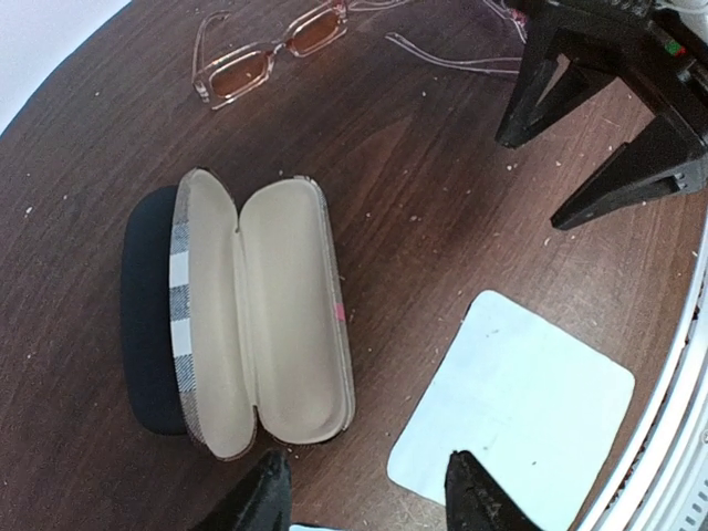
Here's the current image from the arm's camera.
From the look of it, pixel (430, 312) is 0.229 m from the camera.
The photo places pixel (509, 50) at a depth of 0.288 m.
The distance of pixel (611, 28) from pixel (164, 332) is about 0.261 m.
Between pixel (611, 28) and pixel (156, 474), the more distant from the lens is pixel (156, 474).
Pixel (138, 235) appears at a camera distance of 0.212 m.
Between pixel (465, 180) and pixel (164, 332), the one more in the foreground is pixel (164, 332).
